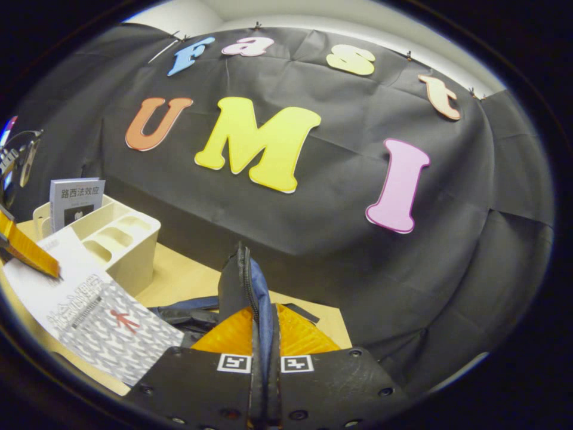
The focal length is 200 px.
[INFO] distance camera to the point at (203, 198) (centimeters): 61.3
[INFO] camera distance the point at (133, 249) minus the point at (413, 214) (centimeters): -25.3
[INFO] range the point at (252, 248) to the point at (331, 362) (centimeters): 56.3
